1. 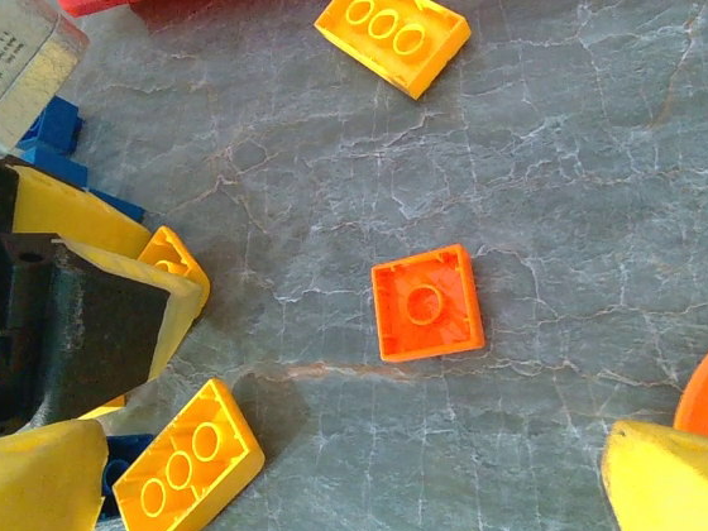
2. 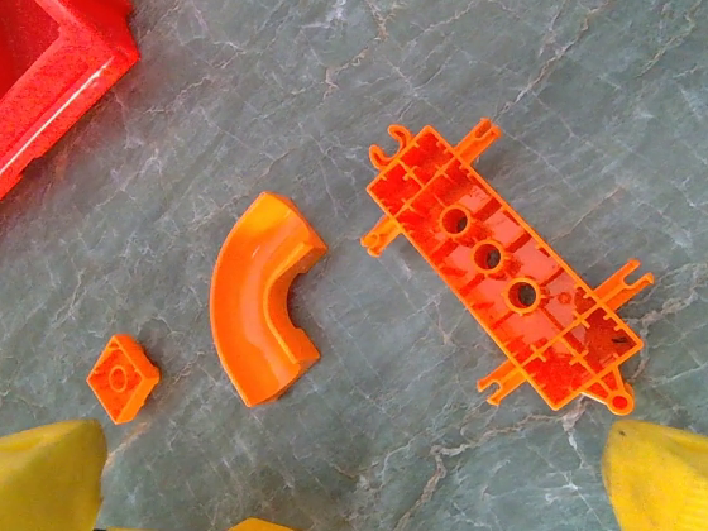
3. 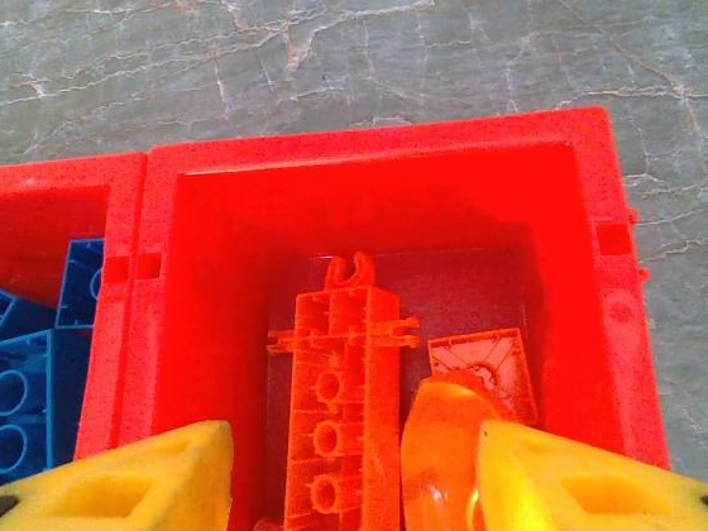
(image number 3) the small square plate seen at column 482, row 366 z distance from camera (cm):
16.6
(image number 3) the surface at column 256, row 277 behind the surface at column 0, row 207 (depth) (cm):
3.4
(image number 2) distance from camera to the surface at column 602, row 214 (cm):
16.3
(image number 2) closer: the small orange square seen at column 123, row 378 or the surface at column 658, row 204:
surface at column 658, row 204
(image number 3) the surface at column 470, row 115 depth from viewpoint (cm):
21.0
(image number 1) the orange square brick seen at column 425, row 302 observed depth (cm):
16.0
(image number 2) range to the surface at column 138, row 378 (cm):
24.9
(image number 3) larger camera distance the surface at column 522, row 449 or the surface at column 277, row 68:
surface at column 277, row 68
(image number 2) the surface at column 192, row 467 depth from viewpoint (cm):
23.7
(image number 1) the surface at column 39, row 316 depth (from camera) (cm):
14.3
